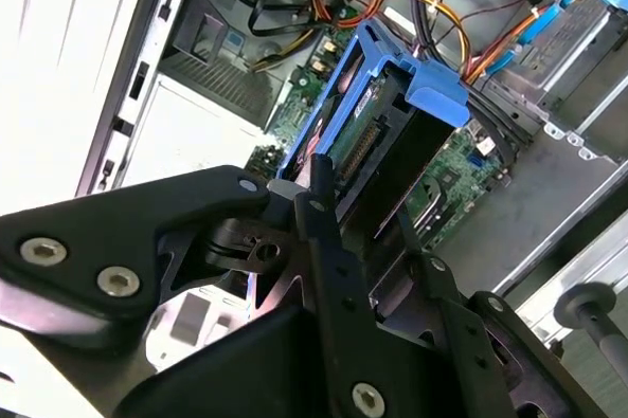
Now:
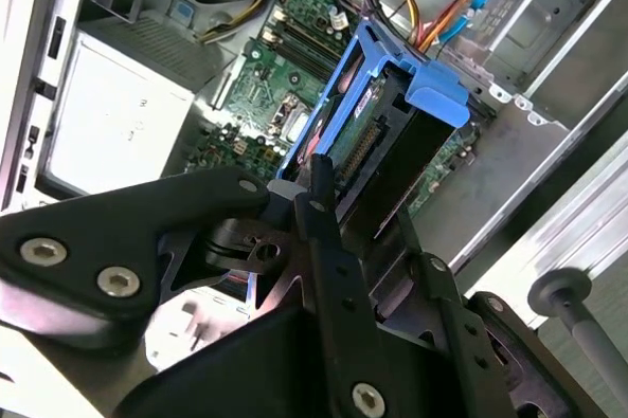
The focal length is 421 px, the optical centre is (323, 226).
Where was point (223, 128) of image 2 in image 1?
[268, 151]
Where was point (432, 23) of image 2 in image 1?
[480, 57]
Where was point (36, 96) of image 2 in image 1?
[114, 133]
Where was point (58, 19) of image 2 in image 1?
[142, 64]
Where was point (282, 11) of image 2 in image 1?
[331, 41]
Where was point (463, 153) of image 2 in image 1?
[499, 176]
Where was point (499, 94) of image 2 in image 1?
[553, 131]
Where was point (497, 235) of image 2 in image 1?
[545, 261]
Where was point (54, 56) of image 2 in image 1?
[135, 97]
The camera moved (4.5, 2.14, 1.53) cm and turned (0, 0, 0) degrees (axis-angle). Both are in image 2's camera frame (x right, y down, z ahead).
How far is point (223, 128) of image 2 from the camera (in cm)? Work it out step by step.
Same point in image 1: (268, 151)
Lens distortion: small
Without the rotation = (268, 151) rotated by (0, 0, 0) degrees = (268, 151)
Shift in x = 268 - 223 = 45 px
Pixels from centre = 268 - 323 = -55 px
Depth = (focal length * move right - pixels from centre * move ahead) / shift = (421 * 4.5 - (-55) * 1.53) / 45 = (1894.5 - (-84.15)) / 45 = 1978.65 / 45 = 44.0 cm
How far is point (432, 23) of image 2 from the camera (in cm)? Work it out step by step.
Same point in image 1: (480, 57)
Lens distortion: small
Without the rotation = (480, 57) rotated by (0, 0, 0) degrees = (480, 57)
Shift in x = 480 - 432 = 48 px
Pixels from centre = 480 - 323 = 157 px
Depth = (focal length * move right - pixels from centre * move ahead) / shift = (421 * 4.5 - 157 * 1.53) / 48 = (1894.5 - 240.21) / 48 = 1654.29 / 48 = 34.5 cm
